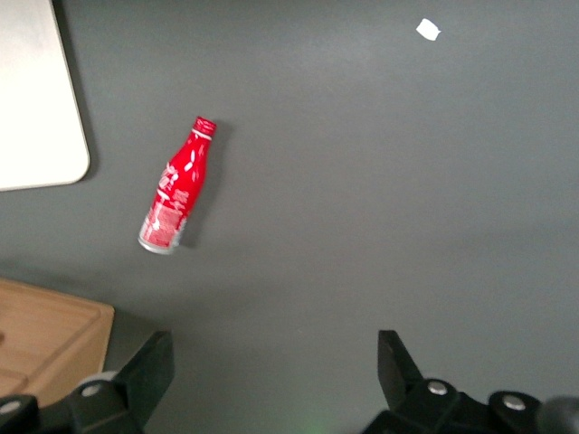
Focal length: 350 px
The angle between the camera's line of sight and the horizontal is 77°.
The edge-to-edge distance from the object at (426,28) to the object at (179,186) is 0.30m.
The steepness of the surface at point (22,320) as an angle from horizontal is 83°.
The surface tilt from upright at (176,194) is 86°.
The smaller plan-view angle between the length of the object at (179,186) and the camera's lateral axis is 65°.
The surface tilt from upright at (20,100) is 89°.
